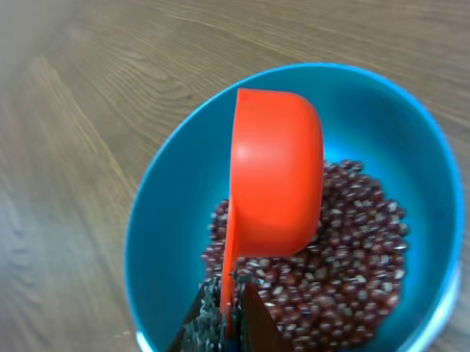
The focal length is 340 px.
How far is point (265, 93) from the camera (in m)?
0.117
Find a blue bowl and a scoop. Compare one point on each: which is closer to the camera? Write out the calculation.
Blue bowl: at (381, 131), depth ≈ 18.1 cm
Scoop: at (277, 140), depth ≈ 10.2 cm
Depths: 10.2 < 18.1
Closer to the camera: scoop
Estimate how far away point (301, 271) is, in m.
0.182
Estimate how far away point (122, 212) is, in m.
0.363
